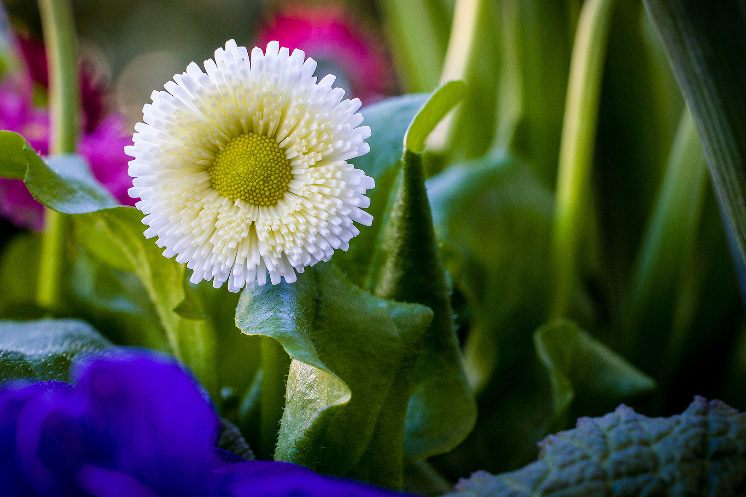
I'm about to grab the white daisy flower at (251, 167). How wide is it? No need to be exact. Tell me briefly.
Looks like 3 centimeters.

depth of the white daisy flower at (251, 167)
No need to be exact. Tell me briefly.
The camera is 12 centimeters from the white daisy flower at (251, 167).

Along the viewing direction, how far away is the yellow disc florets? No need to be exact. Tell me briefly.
Somewhere near 12 centimeters.

